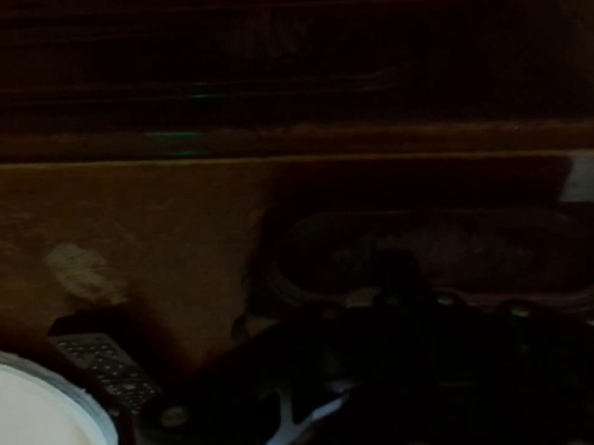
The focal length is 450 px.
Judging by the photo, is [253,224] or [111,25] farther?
[111,25]

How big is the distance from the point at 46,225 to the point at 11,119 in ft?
0.225

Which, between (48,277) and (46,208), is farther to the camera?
(48,277)

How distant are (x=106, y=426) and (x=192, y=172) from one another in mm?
324

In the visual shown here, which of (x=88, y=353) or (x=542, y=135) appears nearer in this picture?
(x=542, y=135)

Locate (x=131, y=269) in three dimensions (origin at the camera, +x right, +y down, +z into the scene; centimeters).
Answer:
(-11.7, 3.3, 32.7)

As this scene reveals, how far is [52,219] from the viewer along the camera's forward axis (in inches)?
11.62

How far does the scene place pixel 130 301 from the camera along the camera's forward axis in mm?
356

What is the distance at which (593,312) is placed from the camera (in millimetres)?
178

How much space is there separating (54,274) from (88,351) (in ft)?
0.233

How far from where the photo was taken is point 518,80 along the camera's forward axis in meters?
0.290

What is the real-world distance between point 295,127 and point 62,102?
18.4cm

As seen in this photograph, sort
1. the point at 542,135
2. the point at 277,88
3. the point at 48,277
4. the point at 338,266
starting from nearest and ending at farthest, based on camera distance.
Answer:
the point at 338,266 → the point at 542,135 → the point at 277,88 → the point at 48,277

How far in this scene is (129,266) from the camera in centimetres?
32.5

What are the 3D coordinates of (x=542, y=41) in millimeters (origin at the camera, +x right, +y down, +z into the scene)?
(182, -135, 332)

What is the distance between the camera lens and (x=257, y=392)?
3.73 inches

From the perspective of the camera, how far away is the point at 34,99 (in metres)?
0.327

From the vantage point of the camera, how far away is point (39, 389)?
41.1 centimetres

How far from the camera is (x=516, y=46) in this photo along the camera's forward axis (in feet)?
1.064

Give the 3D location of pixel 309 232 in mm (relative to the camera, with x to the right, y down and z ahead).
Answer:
(6, 5, 229)

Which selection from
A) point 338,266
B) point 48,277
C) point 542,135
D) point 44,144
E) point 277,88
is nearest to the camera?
point 338,266

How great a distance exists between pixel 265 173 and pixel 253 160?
0.011 meters

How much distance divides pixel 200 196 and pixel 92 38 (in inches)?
8.67
